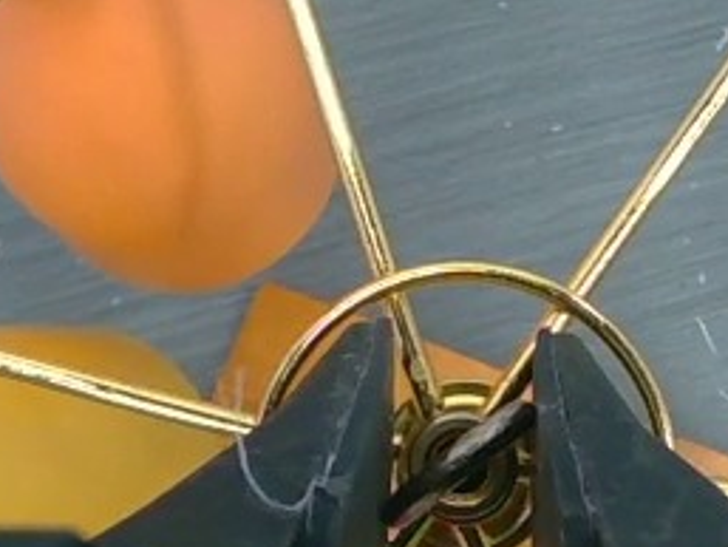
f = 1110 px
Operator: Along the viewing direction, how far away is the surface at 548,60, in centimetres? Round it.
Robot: 49 centimetres.
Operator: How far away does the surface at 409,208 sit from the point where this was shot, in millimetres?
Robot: 482 millimetres.
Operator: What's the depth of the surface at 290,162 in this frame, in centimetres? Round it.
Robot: 27 centimetres.
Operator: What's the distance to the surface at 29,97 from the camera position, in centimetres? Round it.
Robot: 23 centimetres.
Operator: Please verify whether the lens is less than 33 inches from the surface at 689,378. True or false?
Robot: True.
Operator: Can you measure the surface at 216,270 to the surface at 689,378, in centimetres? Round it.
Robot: 25 centimetres.
